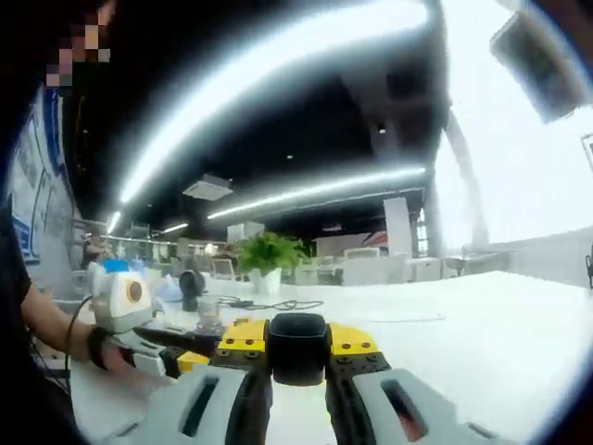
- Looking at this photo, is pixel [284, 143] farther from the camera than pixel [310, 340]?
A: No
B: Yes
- B
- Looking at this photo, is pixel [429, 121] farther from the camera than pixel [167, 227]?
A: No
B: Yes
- A
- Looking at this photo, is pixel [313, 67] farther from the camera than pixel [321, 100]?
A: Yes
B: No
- B
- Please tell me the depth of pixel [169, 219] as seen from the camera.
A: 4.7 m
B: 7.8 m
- A
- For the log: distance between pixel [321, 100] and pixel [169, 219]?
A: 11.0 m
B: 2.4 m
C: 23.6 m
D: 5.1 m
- D
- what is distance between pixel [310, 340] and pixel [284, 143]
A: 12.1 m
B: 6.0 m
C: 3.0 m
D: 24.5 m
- C
